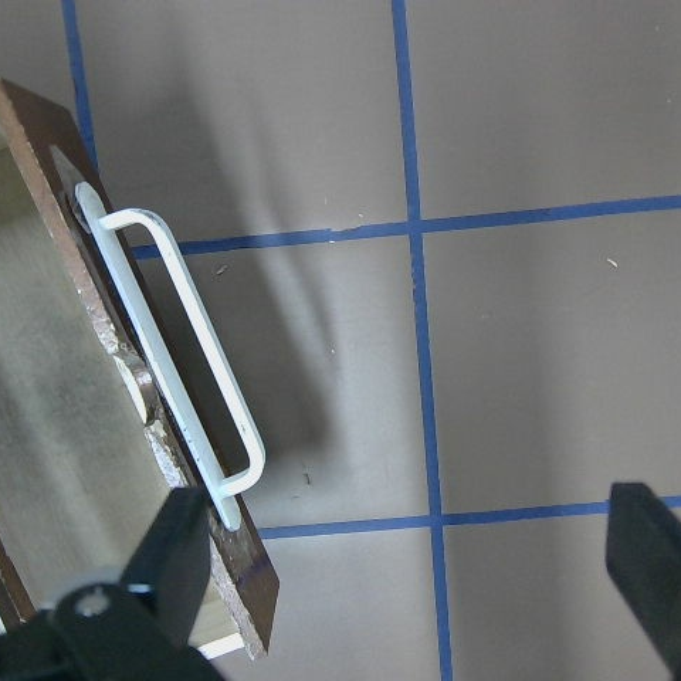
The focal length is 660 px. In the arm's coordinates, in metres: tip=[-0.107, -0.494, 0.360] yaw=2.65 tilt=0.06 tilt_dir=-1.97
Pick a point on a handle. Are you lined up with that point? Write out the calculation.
Handle: pixel (223, 488)
Going straight down, the gripper lands at: (387, 319)
Offset right in the image ≈ -0.094 m
Offset up in the image ≈ -0.073 m
Image right, in the arm's axes = (cos(yaw), sin(yaw)) = (cos(2.65), sin(2.65)) = (-0.882, 0.472)
Image up, in the arm's axes = (-sin(yaw), cos(yaw)) = (-0.472, -0.882)
Move = offset right × image right + offset up × image up = -0.094 × (-0.882, 0.472) + (-0.073) × (-0.472, -0.882) = (0.117, 0.020) m
Target = tip + move = (-0.107, -0.494) + (0.117, 0.020) = (0.010, -0.474) m
Length of the move = √(0.117² + 0.020²) = 0.119 m
Lined up (within 0.02 m)? 0.119 ≥ 0.02, so no
